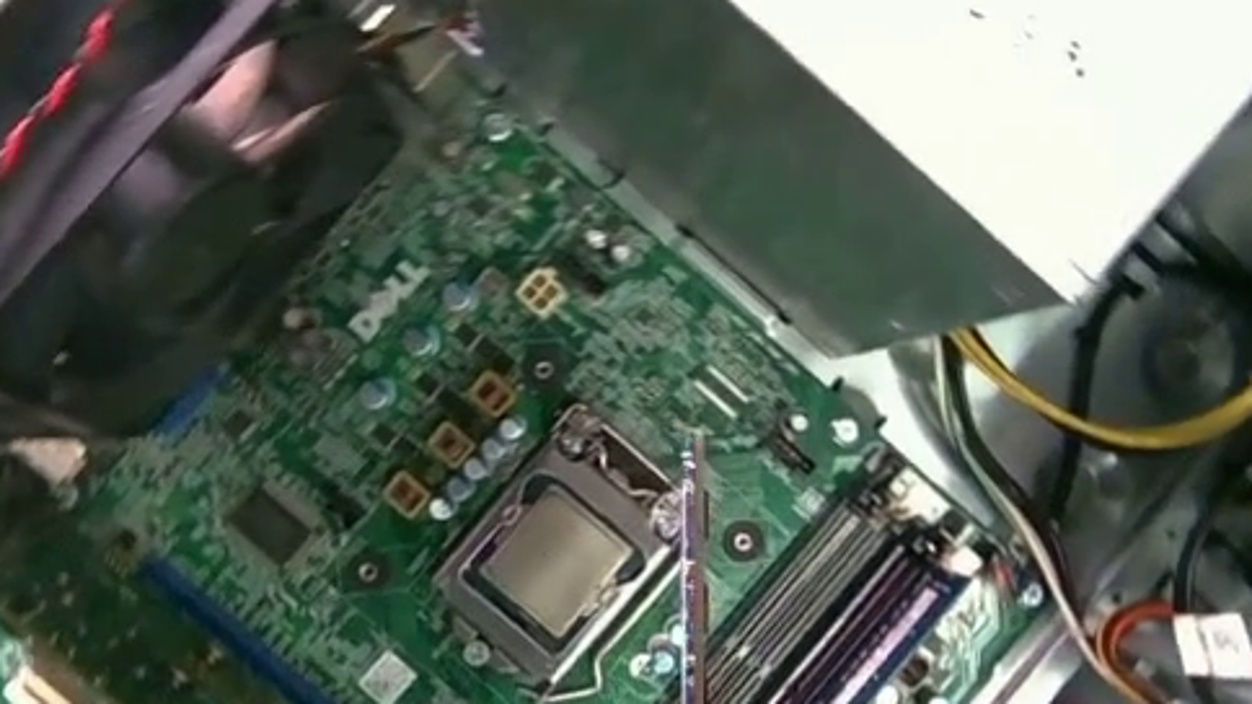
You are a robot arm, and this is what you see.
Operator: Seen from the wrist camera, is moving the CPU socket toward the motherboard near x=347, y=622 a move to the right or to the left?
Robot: Left.
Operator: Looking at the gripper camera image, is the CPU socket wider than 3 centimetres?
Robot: Yep.
